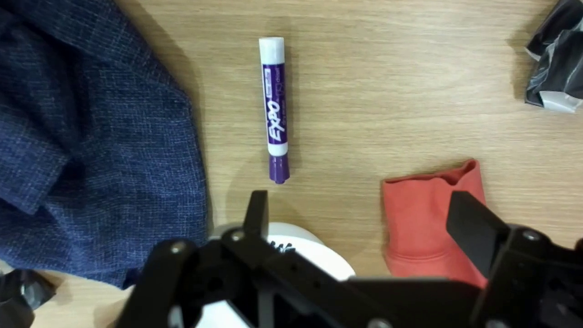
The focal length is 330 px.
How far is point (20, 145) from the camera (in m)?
0.24
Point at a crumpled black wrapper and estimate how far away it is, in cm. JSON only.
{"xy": [558, 66], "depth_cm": 25.1}
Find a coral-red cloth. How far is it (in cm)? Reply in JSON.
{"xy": [426, 218], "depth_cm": 30.8}
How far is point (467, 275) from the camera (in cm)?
32.1
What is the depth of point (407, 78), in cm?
27.0
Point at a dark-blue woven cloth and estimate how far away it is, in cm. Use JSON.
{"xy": [128, 136], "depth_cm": 27.9}
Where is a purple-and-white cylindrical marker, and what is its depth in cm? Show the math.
Location: (275, 109)
Edge pixels: (271, 37), (279, 184)
Size in pixels = sqrt((279 - 271)^2 + (184 - 37)^2) = 147 px
Physical size: about 12.0 cm
Depth = focal length * physical size / size in pixels = 330 * 12.0 / 147 = 26.9 cm
